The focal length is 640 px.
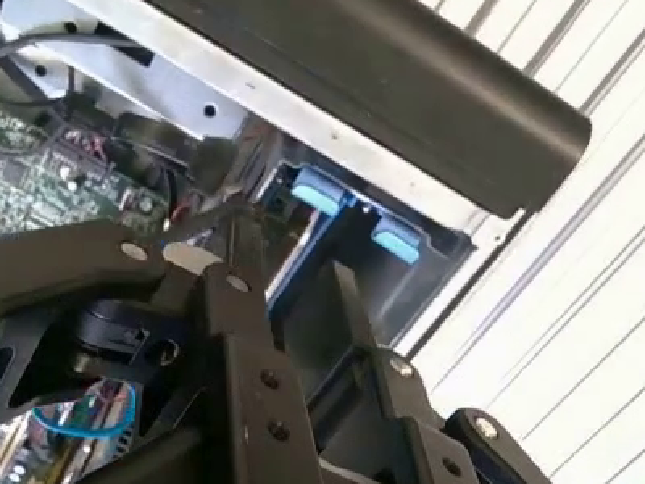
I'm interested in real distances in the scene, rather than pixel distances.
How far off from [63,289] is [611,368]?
408 millimetres

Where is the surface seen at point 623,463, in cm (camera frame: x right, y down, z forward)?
(21.2, 15.7, 45.9)

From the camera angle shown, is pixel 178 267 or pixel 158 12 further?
pixel 158 12

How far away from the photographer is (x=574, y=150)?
0.648 ft

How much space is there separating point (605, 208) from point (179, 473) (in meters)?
0.35

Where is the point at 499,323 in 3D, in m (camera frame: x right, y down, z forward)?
(0.110, 0.052, 0.409)

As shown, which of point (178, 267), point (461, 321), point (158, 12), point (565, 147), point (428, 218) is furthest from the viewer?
point (461, 321)

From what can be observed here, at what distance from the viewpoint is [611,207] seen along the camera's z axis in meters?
0.38

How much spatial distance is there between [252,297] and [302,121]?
0.286 feet

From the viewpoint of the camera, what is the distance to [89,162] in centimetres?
34.0

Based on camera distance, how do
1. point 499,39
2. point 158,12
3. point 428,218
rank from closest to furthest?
point 158,12
point 428,218
point 499,39

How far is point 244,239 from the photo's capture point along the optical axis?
0.14 metres

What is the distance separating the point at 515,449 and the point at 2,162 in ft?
1.05

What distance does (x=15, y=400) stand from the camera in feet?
0.30

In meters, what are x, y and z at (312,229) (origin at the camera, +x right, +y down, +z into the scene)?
(-0.004, -0.004, 0.236)

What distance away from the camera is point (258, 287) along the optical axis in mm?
120

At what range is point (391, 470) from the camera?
99mm

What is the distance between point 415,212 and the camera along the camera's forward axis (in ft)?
0.71

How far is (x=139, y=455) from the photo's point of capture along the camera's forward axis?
7.7 centimetres

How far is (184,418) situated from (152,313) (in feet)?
0.06

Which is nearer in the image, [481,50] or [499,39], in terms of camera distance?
[481,50]

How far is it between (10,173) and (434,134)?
255mm

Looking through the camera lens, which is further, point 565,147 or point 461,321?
point 461,321
